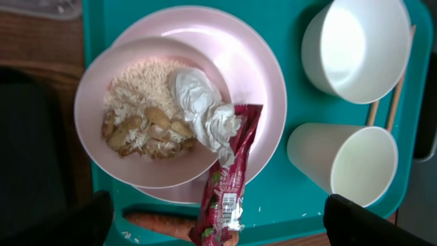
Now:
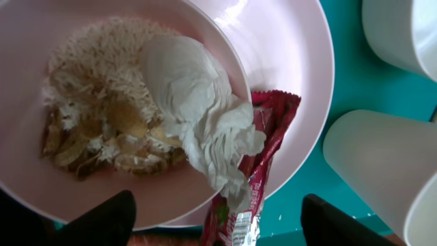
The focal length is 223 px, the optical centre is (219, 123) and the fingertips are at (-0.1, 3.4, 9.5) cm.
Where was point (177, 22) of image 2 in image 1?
[189, 60]
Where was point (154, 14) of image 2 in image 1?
[176, 57]
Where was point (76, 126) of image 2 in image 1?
[122, 122]
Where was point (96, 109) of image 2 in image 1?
[137, 110]
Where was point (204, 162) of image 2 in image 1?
[206, 136]
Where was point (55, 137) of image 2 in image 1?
[110, 127]
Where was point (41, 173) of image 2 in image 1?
[102, 147]
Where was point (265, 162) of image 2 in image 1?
[244, 147]
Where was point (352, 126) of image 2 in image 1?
[302, 132]
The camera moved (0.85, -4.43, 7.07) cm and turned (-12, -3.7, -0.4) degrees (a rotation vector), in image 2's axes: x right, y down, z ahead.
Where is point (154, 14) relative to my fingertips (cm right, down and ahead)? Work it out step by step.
Same point in image 1: (176, 57)
Lens distortion: small
With the camera's turn undone = (176, 57) rotated by (12, 3.7, 0.4) degrees = (188, 3)
Disparity in x = 188 − 154 = 34 px
Pixels from centre = 188 − 219 = -31 px
Depth = (focal length × move right − pixels from centre × move ahead) ÷ disparity = (223 × 0.85 − (-31) × 7.07) ÷ 34 = (189.55 − (-219.17)) ÷ 34 = 408.72 ÷ 34 = 12.0 cm
Right of the camera = (x − centre x) × depth ÷ focal length = (154 − 219) × 12.0 ÷ 223 = -3.5 cm
Down from the camera = (y − centre y) × depth ÷ focal length = (14 − 123) × 12.0 ÷ 223 = -5.9 cm
Offset = (right, down, depth) − fingertips = (-3.5, -5.9, 12.0) − (-0.1, 3.4, 9.5) = (-3.4, -9.3, 2.5) cm
Would closing now pinch that exact spot? no
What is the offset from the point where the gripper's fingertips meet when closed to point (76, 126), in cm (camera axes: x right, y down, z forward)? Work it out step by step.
Same point in image 1: (122, 122)
Lens distortion: small
With the camera's turn undone = (122, 122) rotated by (12, 3.7, 0.4) degrees = (137, 75)
Disparity in x = 137 − 76 = 61 px
Pixels from centre = 137 − 219 = -82 px
Depth = (focal length × move right − pixels from centre × move ahead) ÷ disparity = (223 × 0.85 − (-82) × 7.07) ÷ 61 = (189.55 − (-579.74)) ÷ 61 = 769.29 ÷ 61 = 12.6 cm
Right of the camera = (x − centre x) × depth ÷ focal length = (76 − 219) × 12.6 ÷ 223 = -8.1 cm
Down from the camera = (y − centre y) × depth ÷ focal length = (126 − 123) × 12.6 ÷ 223 = 0.2 cm
Offset = (right, down, depth) − fingertips = (-8.1, 0.2, 12.6) − (-0.1, 3.4, 9.5) = (-8.0, -3.2, 3.1) cm
Would closing now pinch that exact spot? no
